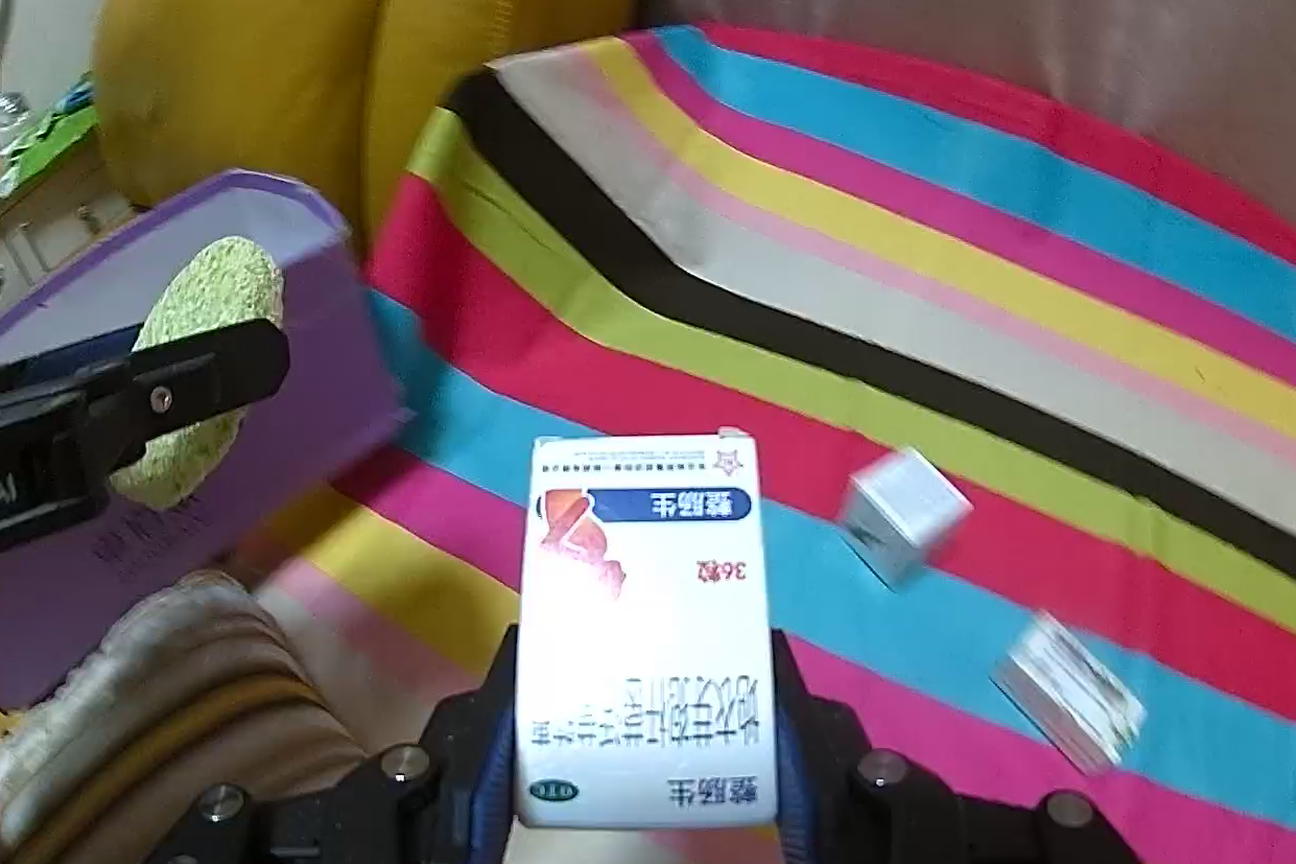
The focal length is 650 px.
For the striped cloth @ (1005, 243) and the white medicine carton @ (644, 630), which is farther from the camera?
the striped cloth

